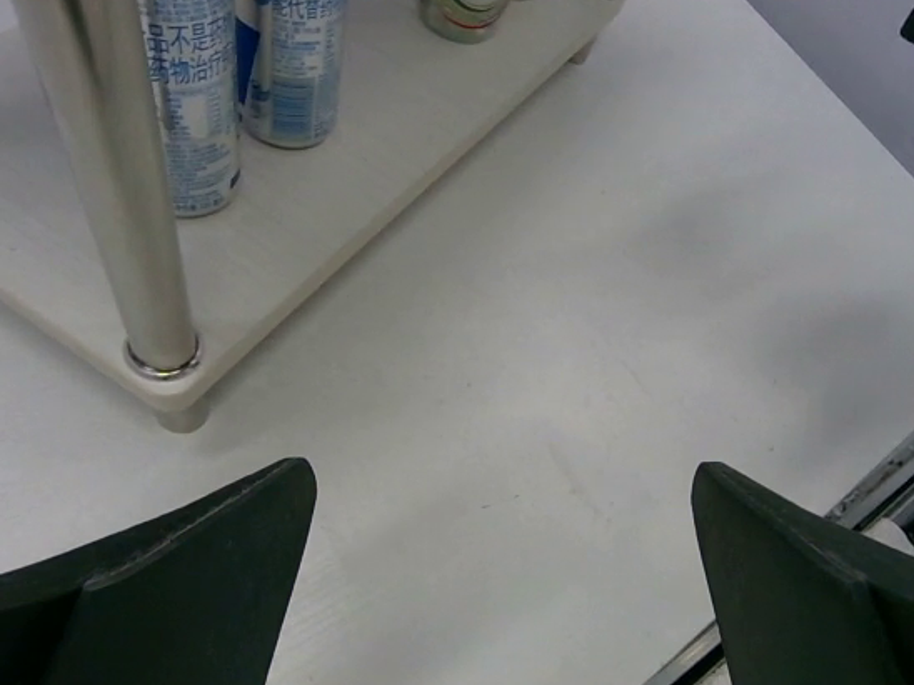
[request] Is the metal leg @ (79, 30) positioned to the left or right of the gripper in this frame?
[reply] Left
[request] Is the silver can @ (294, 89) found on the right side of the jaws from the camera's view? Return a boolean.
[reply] False
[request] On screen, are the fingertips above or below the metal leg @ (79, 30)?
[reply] Below
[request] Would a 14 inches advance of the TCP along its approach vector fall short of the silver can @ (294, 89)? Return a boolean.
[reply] False
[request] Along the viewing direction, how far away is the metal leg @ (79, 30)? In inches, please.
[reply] About 5.4 inches
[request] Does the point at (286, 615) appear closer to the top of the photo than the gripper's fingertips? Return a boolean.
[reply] False
